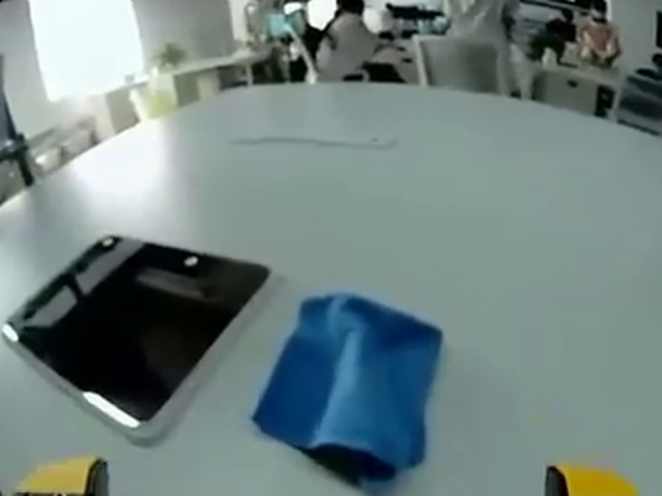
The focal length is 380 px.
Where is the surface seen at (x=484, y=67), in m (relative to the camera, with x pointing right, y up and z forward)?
(0.717, 0.861, 1.531)

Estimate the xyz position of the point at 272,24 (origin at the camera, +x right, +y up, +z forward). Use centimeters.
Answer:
(-60.4, 255.6, 372.1)

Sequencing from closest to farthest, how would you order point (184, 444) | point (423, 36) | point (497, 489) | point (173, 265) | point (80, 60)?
point (497, 489)
point (184, 444)
point (173, 265)
point (423, 36)
point (80, 60)

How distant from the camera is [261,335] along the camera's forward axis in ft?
0.785

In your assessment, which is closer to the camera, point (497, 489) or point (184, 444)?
point (497, 489)

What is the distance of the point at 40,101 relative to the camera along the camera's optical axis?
3466mm

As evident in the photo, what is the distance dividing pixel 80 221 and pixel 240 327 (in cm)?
35.0

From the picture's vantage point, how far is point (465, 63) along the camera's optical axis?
5.156ft

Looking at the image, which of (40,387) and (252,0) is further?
(252,0)

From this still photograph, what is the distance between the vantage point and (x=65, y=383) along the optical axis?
0.657ft

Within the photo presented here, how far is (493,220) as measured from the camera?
0.347 metres

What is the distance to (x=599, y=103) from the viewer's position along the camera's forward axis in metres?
2.119

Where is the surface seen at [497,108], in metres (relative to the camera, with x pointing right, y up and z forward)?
(0.385, 0.333, 0.783)

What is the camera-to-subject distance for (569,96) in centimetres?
220.7

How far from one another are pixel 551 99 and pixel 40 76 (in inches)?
211.22

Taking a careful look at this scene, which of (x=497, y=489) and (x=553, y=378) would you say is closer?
(x=497, y=489)

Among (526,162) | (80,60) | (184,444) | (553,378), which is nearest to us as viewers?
(184,444)

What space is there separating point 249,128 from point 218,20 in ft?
20.185

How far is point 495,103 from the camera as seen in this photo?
0.839 meters

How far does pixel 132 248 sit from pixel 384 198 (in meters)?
0.262

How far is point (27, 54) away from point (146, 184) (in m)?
4.913

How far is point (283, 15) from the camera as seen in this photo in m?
3.566

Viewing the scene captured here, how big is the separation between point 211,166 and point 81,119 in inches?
194.17
